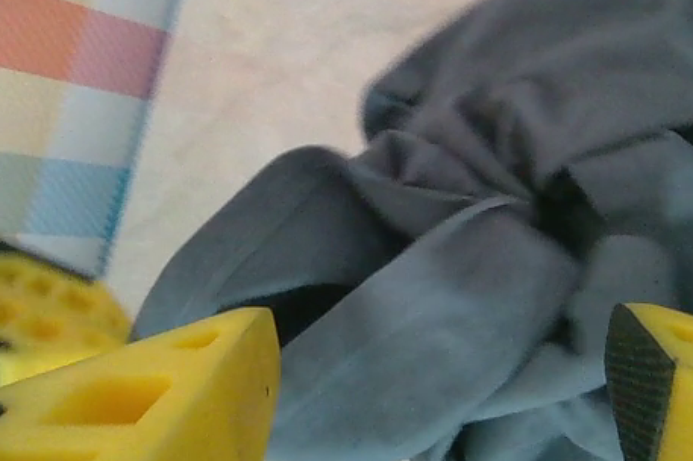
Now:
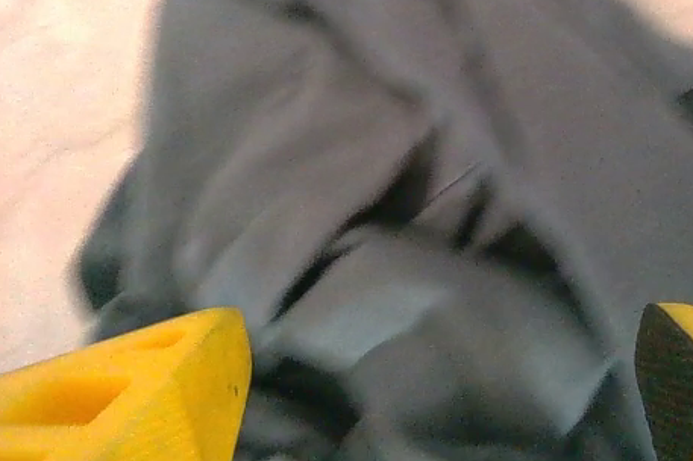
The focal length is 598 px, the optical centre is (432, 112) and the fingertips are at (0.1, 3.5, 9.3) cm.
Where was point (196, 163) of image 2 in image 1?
[528, 38]
